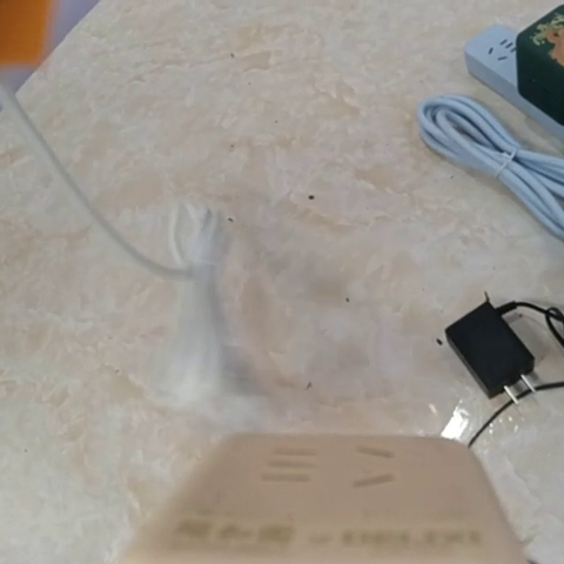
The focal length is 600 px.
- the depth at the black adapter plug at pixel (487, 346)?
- About 36.0 cm.
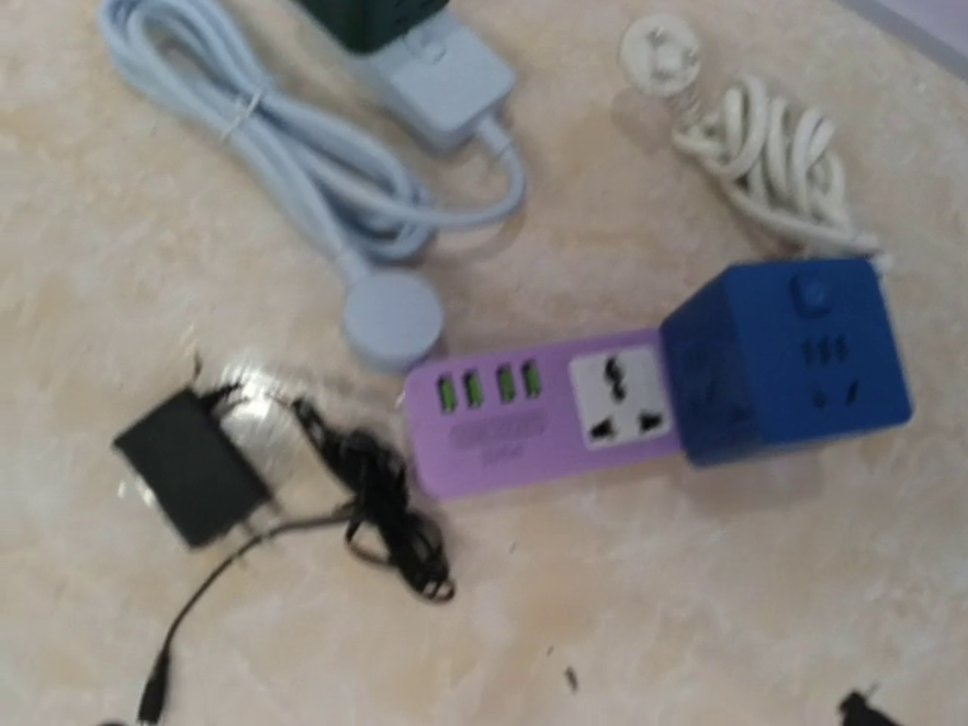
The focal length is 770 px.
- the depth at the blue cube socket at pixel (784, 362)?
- About 22.8 cm.
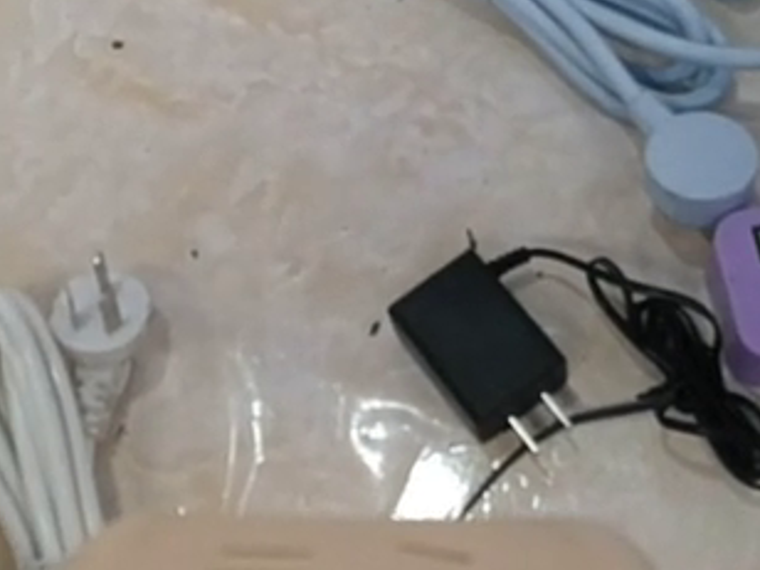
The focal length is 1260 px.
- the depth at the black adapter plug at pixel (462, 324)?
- About 38.9 cm.
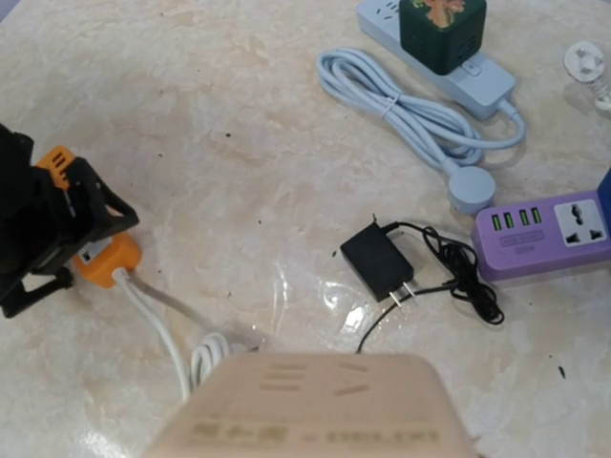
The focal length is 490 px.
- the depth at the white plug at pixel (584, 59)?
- About 36.4 cm.
